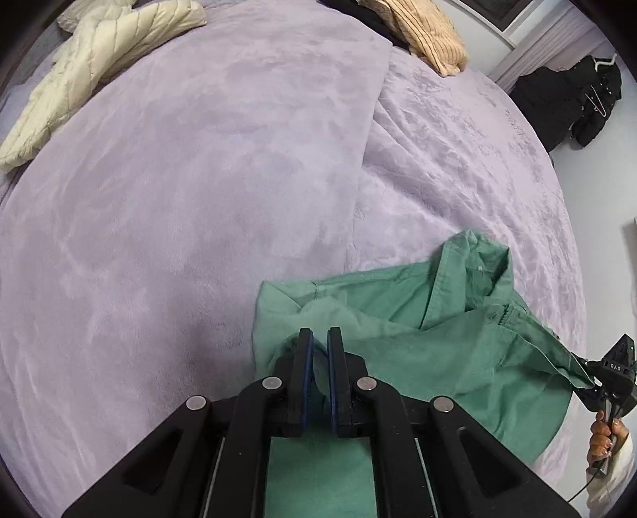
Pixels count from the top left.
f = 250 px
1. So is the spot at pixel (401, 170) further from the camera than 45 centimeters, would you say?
Nope.
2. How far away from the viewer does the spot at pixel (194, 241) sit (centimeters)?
18.1
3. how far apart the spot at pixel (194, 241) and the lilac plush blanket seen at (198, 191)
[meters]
0.047
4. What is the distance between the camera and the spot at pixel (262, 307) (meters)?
0.181
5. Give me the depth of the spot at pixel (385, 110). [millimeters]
335
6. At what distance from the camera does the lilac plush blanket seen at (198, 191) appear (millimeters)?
189
